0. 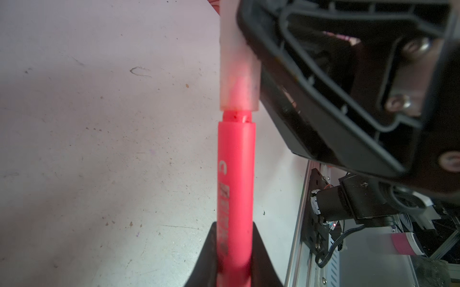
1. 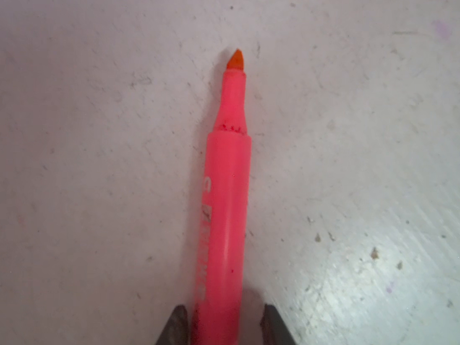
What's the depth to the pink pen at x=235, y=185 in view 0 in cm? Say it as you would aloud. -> six centimetres
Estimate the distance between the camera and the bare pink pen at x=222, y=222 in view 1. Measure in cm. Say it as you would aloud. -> nine centimetres
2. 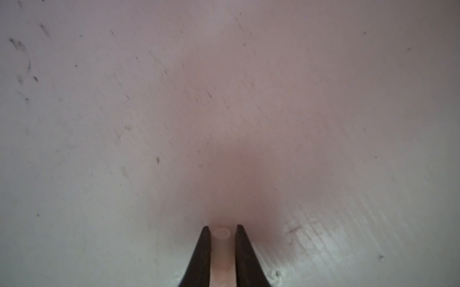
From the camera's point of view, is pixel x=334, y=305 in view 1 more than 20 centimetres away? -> nope
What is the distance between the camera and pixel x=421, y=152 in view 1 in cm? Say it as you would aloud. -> ten centimetres
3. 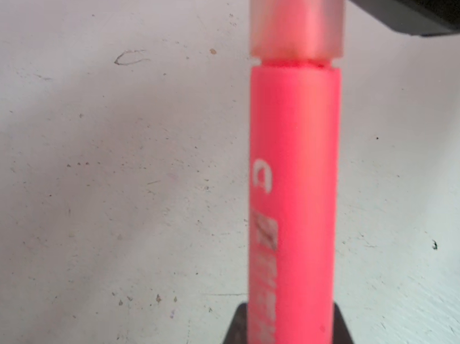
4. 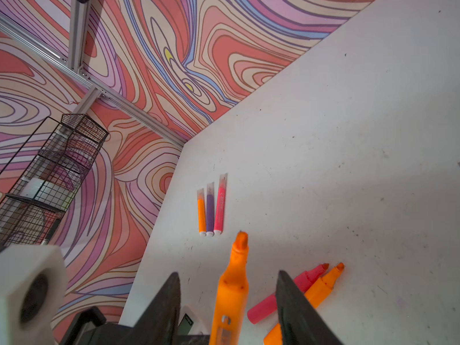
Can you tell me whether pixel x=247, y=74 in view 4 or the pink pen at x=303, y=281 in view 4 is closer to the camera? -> the pink pen at x=303, y=281 in view 4
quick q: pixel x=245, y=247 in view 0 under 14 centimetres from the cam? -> yep
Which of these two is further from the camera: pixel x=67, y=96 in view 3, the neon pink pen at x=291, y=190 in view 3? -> pixel x=67, y=96 in view 3
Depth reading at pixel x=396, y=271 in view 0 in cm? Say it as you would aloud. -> forty-eight centimetres
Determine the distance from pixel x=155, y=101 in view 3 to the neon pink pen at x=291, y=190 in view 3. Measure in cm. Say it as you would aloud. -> twenty-eight centimetres
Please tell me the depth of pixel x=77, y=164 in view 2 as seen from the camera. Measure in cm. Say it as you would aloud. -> twelve centimetres
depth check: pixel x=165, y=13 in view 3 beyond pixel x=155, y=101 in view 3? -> yep
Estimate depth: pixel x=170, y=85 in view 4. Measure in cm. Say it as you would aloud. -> sixty-six centimetres
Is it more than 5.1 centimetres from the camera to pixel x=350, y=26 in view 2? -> yep
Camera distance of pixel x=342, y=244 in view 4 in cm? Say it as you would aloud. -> twenty-one centimetres
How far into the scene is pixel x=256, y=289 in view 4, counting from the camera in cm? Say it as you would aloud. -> twenty-seven centimetres
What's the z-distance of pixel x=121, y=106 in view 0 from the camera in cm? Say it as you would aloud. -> twenty-one centimetres
